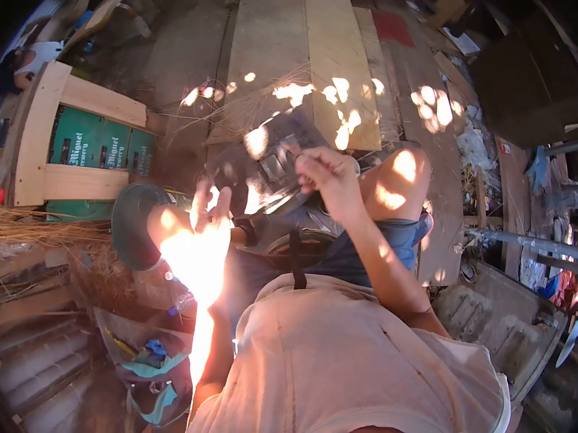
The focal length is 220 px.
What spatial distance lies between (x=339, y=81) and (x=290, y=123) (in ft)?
1.91

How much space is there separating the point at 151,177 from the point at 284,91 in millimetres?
737

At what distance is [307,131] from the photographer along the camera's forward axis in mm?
465

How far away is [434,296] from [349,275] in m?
0.96

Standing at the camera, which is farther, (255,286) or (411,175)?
(255,286)

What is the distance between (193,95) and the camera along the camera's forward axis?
0.94m

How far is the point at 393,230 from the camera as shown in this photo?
0.41m

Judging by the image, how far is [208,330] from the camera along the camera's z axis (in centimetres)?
31.2

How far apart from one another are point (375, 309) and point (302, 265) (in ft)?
0.69

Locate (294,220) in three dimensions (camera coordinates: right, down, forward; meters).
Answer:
(0.023, 0.017, 0.892)

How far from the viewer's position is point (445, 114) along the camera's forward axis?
0.85 meters

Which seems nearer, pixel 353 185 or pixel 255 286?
pixel 353 185

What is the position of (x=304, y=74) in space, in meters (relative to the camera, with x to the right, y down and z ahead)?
(0.064, -0.649, 0.863)

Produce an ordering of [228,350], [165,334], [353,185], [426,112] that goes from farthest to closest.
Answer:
[426,112], [165,334], [228,350], [353,185]

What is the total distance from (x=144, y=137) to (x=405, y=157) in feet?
3.59

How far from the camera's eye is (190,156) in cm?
93.6

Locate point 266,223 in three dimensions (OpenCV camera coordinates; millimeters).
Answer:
(-93, 28, 911)

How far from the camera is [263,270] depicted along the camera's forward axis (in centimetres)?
49.9

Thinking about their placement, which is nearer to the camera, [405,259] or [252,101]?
[405,259]

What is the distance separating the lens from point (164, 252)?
42.6cm

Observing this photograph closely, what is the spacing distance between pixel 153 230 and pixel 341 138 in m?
0.74

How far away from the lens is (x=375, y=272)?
1.078 ft

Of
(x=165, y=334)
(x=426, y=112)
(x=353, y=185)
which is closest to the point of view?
(x=353, y=185)
